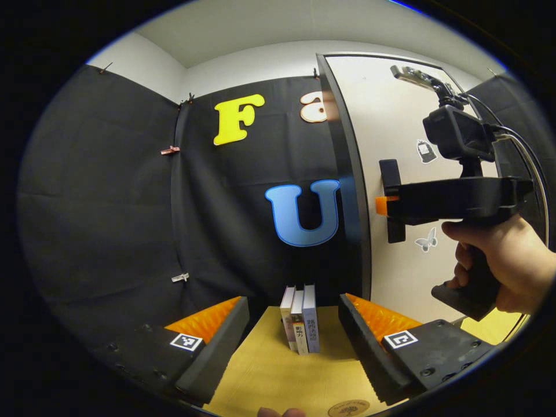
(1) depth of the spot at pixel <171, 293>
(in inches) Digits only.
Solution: 27.0
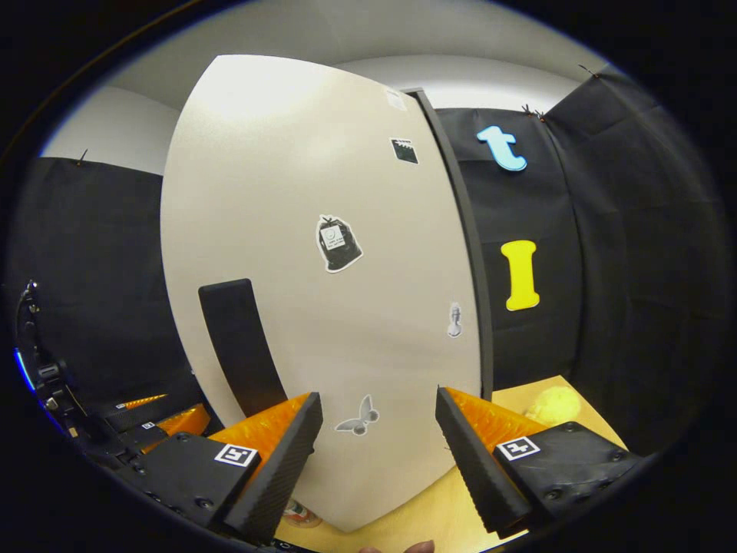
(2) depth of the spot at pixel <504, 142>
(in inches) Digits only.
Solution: 28.1
